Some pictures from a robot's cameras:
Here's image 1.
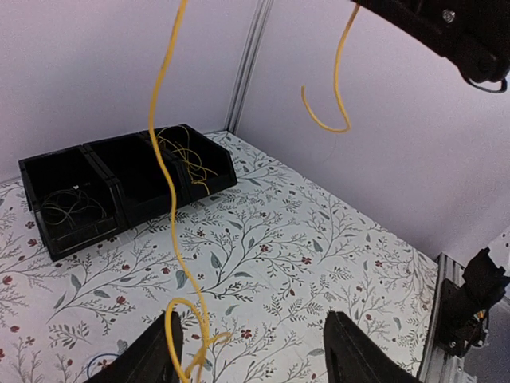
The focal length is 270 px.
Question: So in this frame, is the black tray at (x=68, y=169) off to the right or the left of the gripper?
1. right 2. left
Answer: 2.

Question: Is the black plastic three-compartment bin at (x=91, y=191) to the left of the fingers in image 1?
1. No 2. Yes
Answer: 2.

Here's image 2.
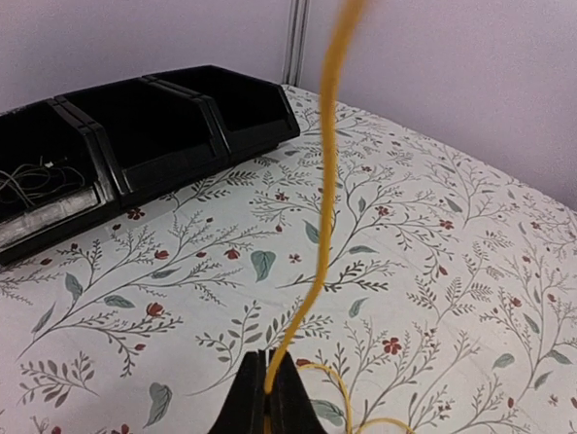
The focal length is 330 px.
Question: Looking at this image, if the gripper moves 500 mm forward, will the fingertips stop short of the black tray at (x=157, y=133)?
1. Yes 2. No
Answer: 2.

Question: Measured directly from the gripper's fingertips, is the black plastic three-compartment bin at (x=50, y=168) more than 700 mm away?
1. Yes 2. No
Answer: 2.

